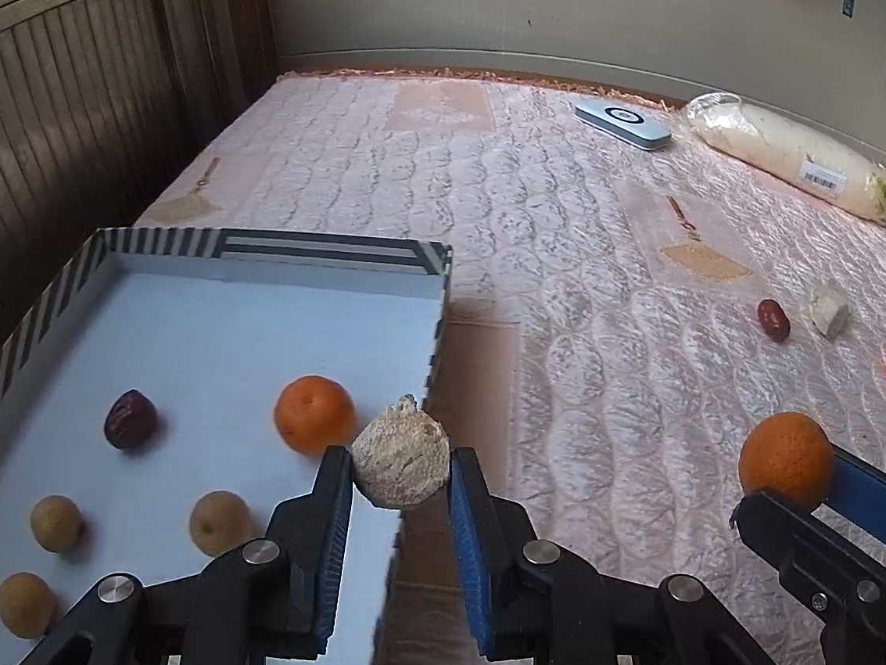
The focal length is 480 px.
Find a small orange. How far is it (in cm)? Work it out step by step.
Location: (313, 415)
Edges: (278, 432), (349, 396)
Size in pixels = √((349 - 278)² + (432 - 396)²) = 80 px
Physical size ≈ 3.1 cm
Distance = focal length × physical size / size in pixels = 480 × 3.1 / 80 = 18.6 cm
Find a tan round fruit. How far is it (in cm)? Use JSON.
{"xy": [57, 523], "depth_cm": 15.1}
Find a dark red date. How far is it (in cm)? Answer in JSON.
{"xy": [130, 422], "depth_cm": 18.8}
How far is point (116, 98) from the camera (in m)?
0.410
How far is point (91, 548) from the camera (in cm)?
16.2
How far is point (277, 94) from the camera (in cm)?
49.9
